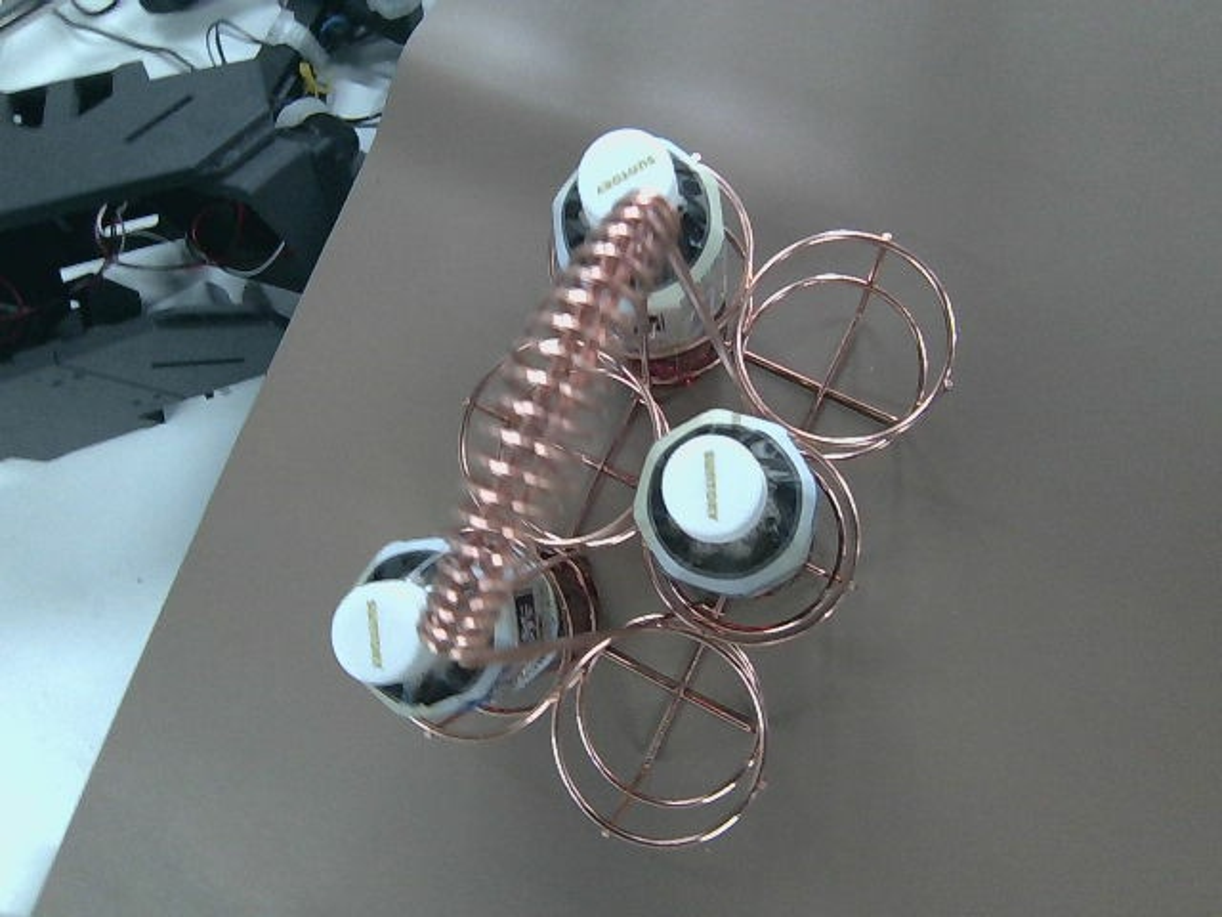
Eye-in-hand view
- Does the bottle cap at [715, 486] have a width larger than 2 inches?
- no
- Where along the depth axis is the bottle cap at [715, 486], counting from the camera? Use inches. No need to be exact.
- 10 inches
